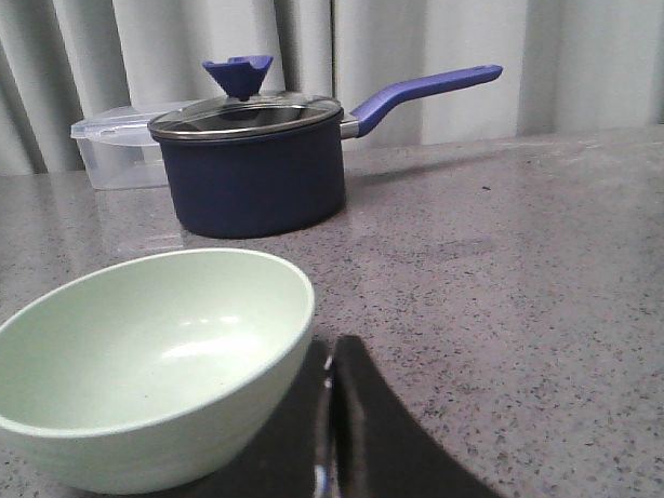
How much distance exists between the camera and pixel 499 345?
277 millimetres

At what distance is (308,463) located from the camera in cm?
7.0

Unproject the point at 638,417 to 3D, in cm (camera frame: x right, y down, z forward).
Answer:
(12.6, 6.9, 22.3)

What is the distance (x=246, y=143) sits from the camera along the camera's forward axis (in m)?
0.404

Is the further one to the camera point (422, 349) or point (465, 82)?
point (465, 82)

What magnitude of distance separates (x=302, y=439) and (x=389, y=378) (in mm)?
191

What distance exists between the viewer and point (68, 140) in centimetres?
73.4

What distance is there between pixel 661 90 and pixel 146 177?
617mm

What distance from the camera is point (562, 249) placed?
37.0 cm

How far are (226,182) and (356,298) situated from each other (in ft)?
0.506

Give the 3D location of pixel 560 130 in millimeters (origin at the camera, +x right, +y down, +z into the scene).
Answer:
(292, -152, 680)

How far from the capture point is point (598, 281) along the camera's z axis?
1.069 feet

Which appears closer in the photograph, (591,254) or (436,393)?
(436,393)

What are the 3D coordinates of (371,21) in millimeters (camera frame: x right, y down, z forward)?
(47, -271, 629)

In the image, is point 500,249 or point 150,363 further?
point 500,249

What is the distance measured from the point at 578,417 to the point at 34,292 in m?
0.361

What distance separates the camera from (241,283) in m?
0.282

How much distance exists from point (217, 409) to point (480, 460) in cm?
10.5

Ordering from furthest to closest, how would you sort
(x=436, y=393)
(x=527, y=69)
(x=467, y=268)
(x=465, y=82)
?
(x=527, y=69), (x=465, y=82), (x=467, y=268), (x=436, y=393)

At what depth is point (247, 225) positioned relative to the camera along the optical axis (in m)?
0.434

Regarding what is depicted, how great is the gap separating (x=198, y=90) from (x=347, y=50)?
212 millimetres

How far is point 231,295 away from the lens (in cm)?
28.6

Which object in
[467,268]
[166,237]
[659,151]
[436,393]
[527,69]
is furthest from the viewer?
[527,69]
